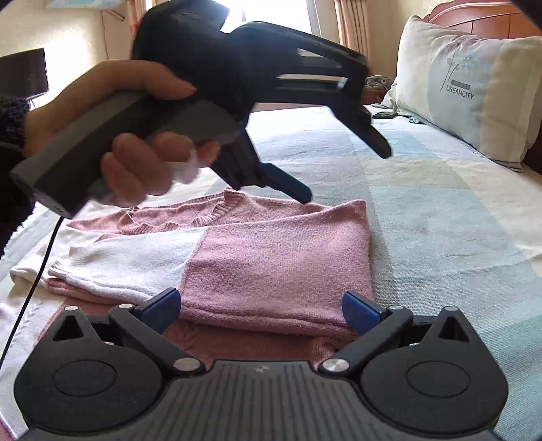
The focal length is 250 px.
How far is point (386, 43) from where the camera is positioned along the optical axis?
1.542m

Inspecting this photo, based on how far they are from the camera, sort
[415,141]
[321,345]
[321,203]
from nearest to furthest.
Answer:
[321,345] < [321,203] < [415,141]

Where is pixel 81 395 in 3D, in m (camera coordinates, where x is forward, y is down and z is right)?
(0.036, 0.036, -0.040)

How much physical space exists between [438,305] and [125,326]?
19.5 cm

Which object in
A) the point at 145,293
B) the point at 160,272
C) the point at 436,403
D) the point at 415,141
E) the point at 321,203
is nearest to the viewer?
the point at 436,403

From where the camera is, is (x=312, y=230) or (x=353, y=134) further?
(x=353, y=134)

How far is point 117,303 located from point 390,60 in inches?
97.31

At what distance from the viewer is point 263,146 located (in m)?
0.562

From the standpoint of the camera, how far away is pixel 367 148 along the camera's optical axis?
455mm

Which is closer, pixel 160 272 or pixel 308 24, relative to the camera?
pixel 160 272

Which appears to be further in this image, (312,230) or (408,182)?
(408,182)

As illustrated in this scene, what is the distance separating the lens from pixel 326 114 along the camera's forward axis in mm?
906

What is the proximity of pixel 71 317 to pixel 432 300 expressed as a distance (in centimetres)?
21.7

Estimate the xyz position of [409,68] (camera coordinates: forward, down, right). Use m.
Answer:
(0.591, -0.537, 0.480)

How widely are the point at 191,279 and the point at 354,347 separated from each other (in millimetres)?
154

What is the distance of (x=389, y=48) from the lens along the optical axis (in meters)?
1.563

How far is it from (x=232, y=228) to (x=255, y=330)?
128 millimetres

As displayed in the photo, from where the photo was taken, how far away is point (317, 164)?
1.330 ft

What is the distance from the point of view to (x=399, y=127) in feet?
2.046

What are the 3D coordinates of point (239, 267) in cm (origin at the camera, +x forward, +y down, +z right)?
(20.1, 2.8, -1.9)

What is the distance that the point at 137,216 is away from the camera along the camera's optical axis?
13.89 inches

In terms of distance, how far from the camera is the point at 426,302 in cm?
15.5

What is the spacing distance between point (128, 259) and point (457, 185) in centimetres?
44.8
